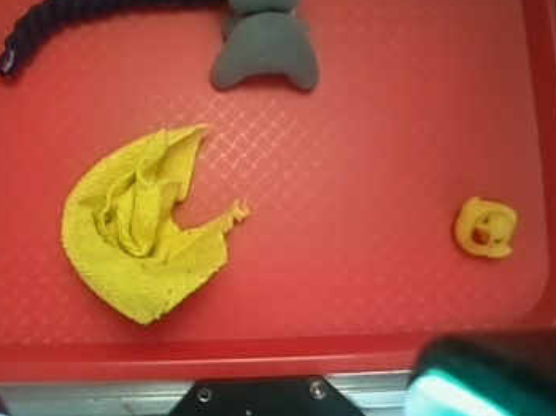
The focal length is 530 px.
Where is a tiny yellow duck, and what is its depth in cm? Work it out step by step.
Position in the image: (485, 227)
Edges: (455, 221), (512, 235)
Span in the image = sqrt((512 - 455)**2 + (235 - 221)**2) = 59 px
Real span ~ 3.3 cm
Distance = focal length * real span / span in the image = 530 * 3.3 / 59 = 29.6 cm
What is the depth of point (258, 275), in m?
0.30
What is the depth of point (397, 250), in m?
0.30
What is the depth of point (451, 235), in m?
0.30
